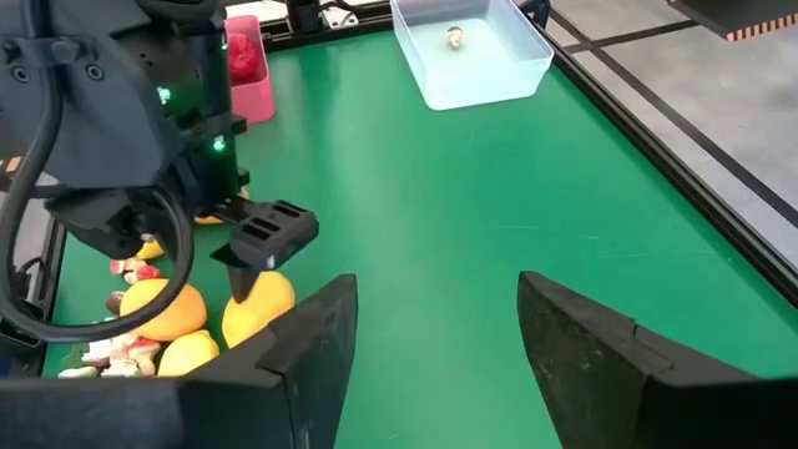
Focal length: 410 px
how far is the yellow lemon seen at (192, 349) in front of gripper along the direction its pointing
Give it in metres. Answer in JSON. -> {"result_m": 0.197}
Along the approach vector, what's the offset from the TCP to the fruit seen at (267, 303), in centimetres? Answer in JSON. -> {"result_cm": 23.1}
